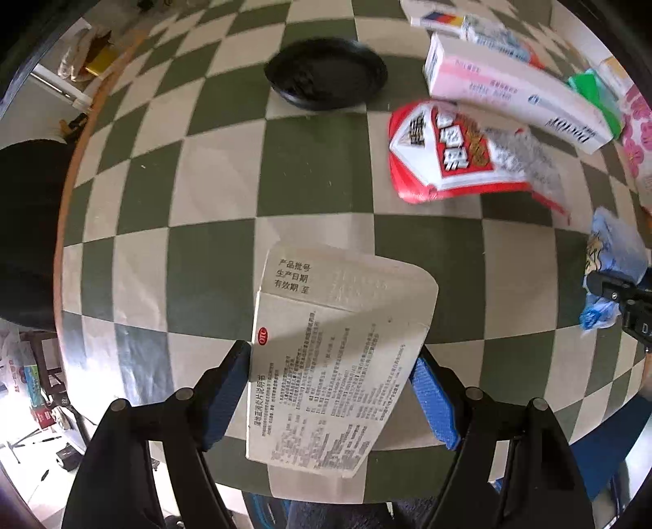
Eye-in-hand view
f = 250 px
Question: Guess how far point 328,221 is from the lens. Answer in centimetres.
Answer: It's roughly 17.3cm from the lens.

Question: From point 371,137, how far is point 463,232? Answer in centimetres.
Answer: roughly 10.3cm

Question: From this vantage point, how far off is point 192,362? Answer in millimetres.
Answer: Depth: 180mm.

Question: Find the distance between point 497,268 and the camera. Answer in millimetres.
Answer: It's about 161mm away.

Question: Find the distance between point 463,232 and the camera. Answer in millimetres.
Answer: Somewhere near 164mm.

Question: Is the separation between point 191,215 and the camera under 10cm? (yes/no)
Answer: no

